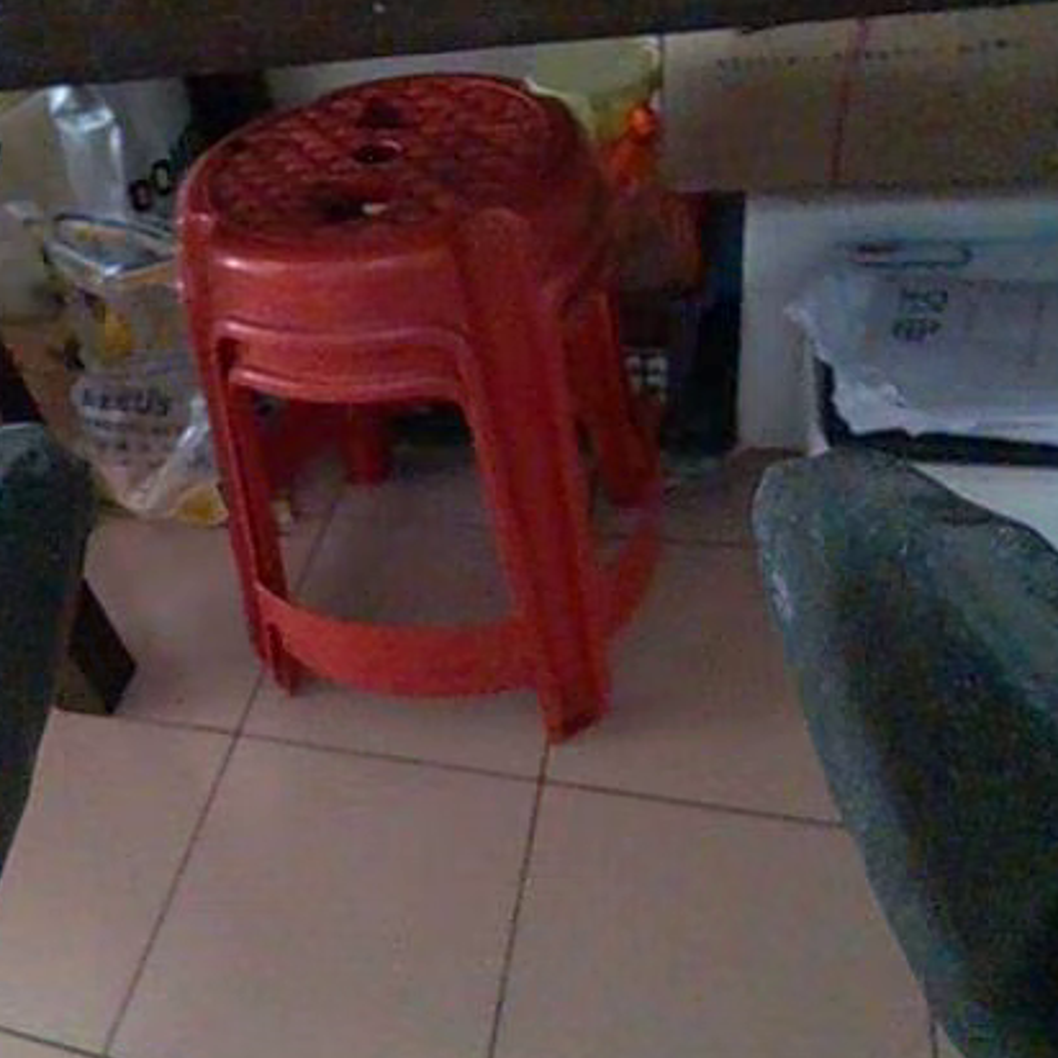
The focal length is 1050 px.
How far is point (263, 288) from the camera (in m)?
0.668
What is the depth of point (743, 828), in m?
0.807
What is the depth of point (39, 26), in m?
0.482
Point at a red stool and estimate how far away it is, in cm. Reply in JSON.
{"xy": [399, 237], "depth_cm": 64.4}
